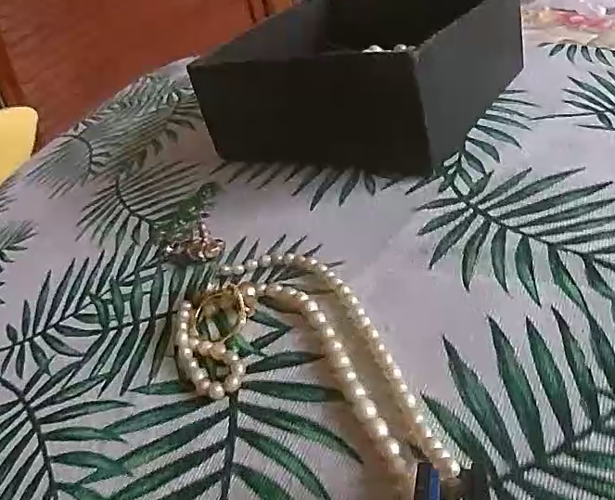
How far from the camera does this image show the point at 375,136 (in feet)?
0.772

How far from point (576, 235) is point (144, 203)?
21.5 cm

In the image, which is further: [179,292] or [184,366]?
[179,292]

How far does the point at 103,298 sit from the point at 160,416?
3.31 inches

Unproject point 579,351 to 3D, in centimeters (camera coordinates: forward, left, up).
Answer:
(14.4, -7.5, -2.7)

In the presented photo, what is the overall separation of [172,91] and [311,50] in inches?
6.21

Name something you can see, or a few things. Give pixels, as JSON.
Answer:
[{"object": "pearl necklace", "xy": [352, 357]}]

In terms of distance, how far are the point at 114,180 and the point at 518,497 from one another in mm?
296

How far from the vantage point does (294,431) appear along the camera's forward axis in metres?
0.154

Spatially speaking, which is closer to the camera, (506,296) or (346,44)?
(506,296)

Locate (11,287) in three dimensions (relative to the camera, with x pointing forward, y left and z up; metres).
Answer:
(0.281, 0.162, -0.013)

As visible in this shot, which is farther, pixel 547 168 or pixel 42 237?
pixel 42 237

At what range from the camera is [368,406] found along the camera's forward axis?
149 mm

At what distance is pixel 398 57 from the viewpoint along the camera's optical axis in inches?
8.04

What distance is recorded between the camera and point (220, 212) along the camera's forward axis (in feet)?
0.859

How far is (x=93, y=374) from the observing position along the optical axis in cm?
20.1

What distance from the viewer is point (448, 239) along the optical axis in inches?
7.80

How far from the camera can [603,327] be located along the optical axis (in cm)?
14.8
